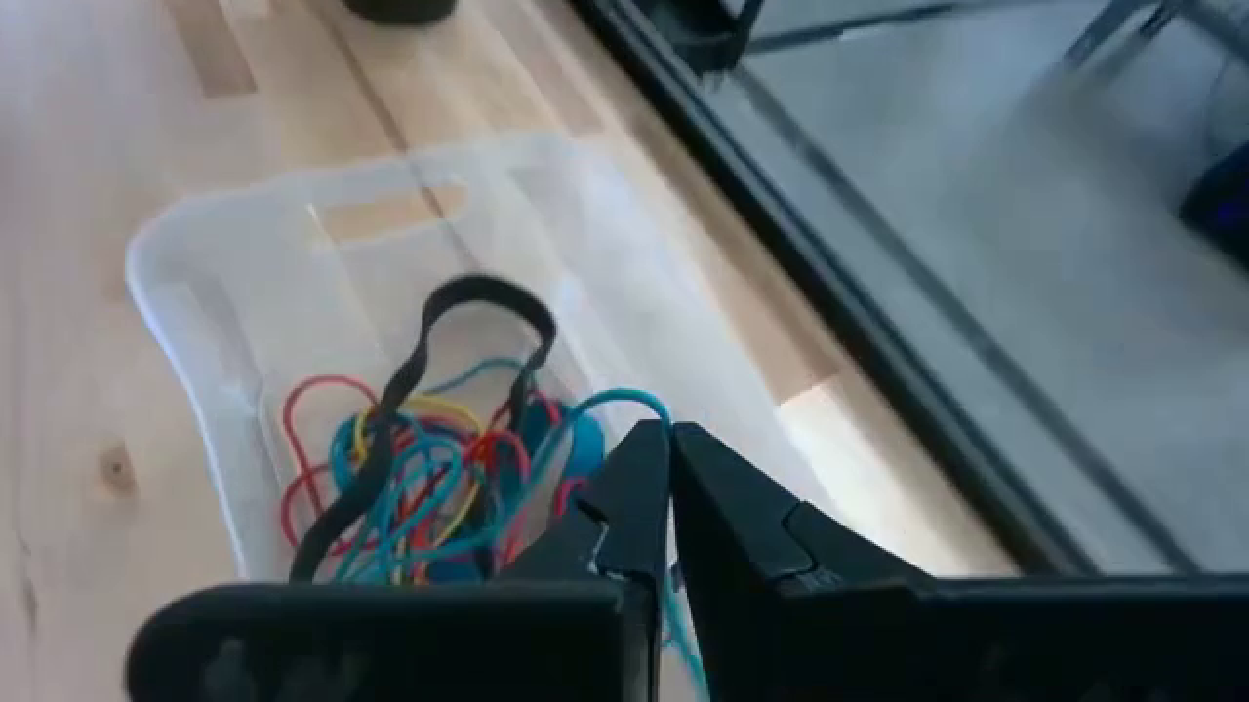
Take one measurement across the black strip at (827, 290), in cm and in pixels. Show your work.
Physical size: about 2.2 cm
Endpoints: (812, 303), (848, 273)
Size in pixels = sqrt((848 - 812)^2 + (303 - 273)^2) = 47 px
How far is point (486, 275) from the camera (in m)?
0.251
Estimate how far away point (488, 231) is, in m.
0.288
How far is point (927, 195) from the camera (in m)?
1.790
